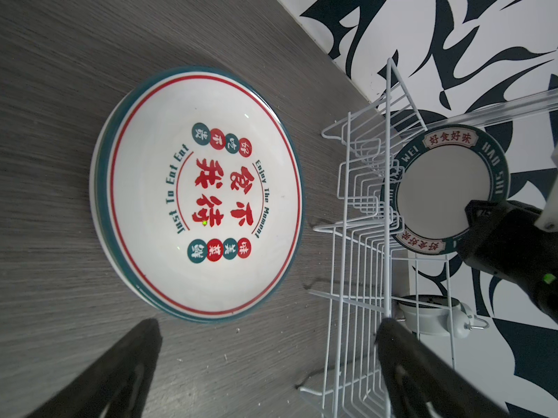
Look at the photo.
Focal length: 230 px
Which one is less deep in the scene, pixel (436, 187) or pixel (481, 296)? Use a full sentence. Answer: The nearer to the camera, of pixel (436, 187) and pixel (481, 296), is pixel (436, 187).
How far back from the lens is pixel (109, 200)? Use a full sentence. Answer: In camera coordinates, pixel (109, 200) has a depth of 13.9 cm.
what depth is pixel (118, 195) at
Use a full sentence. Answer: The estimated depth of pixel (118, 195) from the camera is 14.7 cm.
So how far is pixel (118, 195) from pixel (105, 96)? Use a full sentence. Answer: A string stretched from pixel (118, 195) to pixel (105, 96) would measure 7.7 cm.
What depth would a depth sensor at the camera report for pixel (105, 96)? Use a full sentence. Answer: The depth of pixel (105, 96) is 16.5 cm.
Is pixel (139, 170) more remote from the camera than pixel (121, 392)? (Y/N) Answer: Y
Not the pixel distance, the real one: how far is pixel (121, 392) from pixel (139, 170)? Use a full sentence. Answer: The 3D distance between pixel (121, 392) and pixel (139, 170) comes to 13.7 cm.
